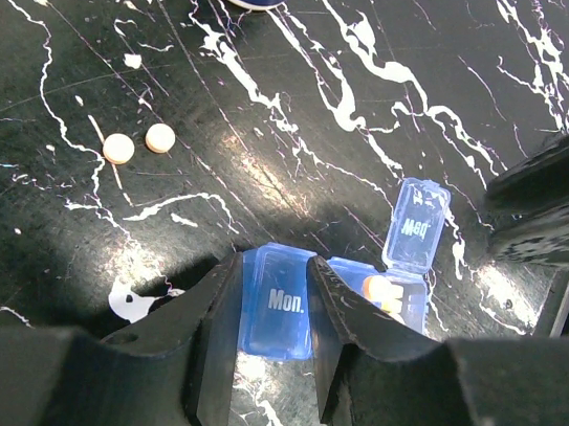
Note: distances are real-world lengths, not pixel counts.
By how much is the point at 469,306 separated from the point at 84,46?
22.2 cm

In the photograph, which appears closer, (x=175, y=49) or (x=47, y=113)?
(x=47, y=113)

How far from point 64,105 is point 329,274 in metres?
0.11

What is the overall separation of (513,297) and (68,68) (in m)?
0.26

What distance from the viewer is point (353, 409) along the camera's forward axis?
0.211 feet

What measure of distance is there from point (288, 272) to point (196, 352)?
7.9 centimetres

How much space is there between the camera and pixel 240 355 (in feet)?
0.52

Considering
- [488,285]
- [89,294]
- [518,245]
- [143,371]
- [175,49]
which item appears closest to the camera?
[143,371]

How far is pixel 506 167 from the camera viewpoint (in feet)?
0.85

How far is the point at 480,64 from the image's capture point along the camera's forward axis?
0.26 metres

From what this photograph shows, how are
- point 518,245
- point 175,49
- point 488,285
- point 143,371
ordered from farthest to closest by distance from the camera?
point 488,285 > point 175,49 > point 518,245 > point 143,371

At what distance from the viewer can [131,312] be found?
0.464 feet

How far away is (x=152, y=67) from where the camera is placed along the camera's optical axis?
0.520ft

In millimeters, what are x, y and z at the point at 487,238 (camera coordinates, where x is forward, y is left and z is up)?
(241, -120, -15)

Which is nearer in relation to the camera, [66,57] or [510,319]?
[66,57]

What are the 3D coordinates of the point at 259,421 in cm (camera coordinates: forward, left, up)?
(15.8, 1.0, -8.1)

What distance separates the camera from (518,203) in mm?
124

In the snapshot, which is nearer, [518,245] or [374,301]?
[518,245]

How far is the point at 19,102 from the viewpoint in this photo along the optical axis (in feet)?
0.44

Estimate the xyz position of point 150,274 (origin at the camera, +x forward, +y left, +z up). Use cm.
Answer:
(14.6, 4.8, -2.2)

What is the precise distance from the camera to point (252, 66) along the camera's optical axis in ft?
0.59

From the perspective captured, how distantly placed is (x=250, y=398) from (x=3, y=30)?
0.16 m

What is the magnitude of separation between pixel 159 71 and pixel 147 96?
0.01 meters
